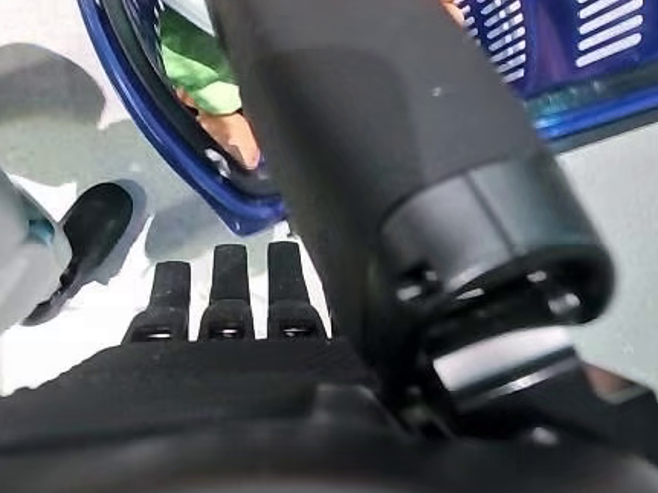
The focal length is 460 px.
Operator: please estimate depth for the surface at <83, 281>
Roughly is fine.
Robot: Roughly 54 centimetres
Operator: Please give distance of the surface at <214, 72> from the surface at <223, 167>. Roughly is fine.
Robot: Roughly 19 centimetres
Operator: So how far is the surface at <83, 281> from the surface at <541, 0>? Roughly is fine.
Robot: Roughly 59 centimetres
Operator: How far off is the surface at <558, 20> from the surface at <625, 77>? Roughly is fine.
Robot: Roughly 15 centimetres
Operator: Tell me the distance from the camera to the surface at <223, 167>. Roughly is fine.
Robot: Roughly 27 centimetres
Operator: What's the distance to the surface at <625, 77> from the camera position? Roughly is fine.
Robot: Roughly 34 centimetres
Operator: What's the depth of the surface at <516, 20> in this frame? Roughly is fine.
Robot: Roughly 50 centimetres
